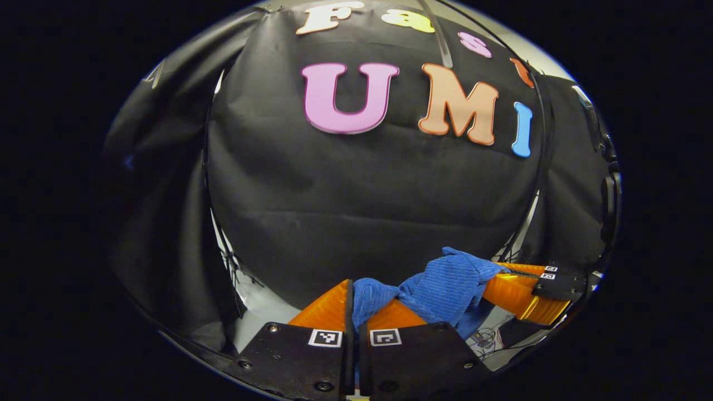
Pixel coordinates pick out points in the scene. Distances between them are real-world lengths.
Question: From the point at (360,221), how far is the point at (367,146)?
Answer: Approx. 10.4 in.

Question: Work out whether the point at (225,109) or the point at (470,241) is the more distant one.
Answer: The point at (470,241).

Question: What's the depth of the point at (360,221) in this frame?
Answer: Approx. 22.3 in.

